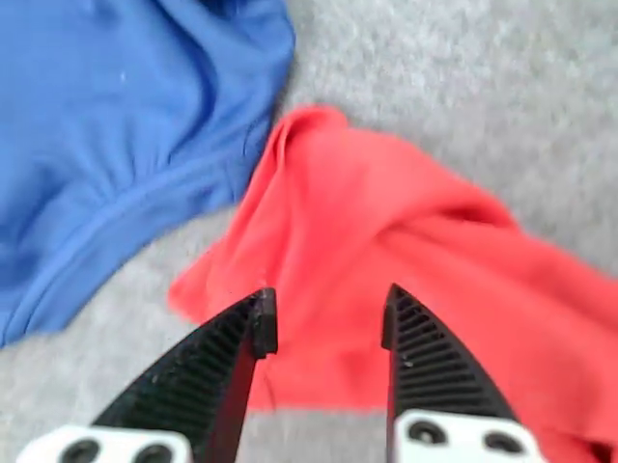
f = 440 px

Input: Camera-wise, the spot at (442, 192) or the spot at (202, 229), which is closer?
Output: the spot at (442, 192)
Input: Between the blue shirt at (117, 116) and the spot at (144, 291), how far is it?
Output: roughly 7.7 centimetres
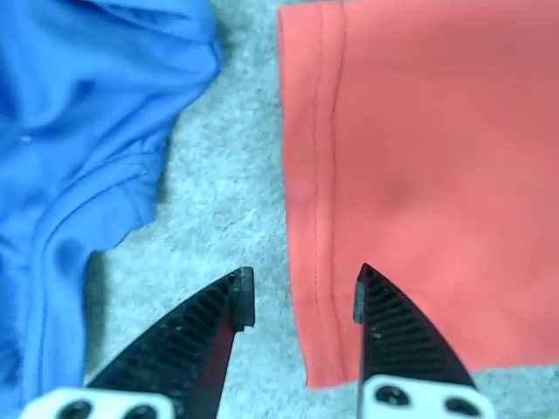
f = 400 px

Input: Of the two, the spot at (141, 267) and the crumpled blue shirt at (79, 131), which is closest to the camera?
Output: the crumpled blue shirt at (79, 131)
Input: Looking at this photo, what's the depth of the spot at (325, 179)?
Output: roughly 14.3 centimetres
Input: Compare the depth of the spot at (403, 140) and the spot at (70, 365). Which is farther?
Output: the spot at (70, 365)
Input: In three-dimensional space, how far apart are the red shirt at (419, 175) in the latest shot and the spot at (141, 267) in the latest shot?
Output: roughly 11.2 centimetres
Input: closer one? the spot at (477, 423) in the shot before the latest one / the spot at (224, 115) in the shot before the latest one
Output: the spot at (477, 423) in the shot before the latest one
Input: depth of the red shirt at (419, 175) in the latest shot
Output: roughly 14.4 centimetres
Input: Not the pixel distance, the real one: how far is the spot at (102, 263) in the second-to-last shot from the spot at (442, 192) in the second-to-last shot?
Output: roughly 14.3 centimetres
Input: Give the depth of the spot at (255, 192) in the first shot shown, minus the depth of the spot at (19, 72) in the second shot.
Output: 5.3 centimetres
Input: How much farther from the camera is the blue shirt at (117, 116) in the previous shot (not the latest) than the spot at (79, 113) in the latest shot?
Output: 4.3 centimetres
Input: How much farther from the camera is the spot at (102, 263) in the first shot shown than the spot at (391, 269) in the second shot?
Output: 2.6 centimetres
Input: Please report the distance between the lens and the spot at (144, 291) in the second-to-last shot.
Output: roughly 19.7 centimetres
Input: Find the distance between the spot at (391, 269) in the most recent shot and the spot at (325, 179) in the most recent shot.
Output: roughly 5.2 centimetres
